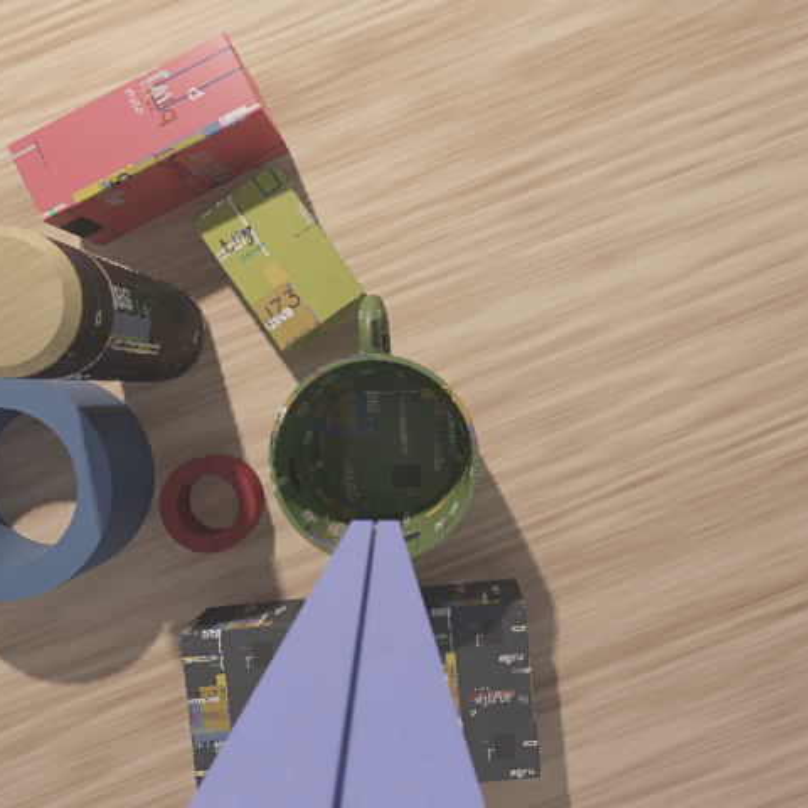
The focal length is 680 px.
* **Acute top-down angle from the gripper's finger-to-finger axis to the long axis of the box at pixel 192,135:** 27°
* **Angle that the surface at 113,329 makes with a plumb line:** 0°
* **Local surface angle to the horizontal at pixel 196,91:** 0°
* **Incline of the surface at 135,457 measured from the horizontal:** 90°
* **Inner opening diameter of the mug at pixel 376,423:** 83 mm
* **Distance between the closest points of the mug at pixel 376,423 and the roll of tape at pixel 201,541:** 31 mm
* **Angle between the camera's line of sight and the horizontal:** 86°
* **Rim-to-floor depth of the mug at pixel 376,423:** 78 mm
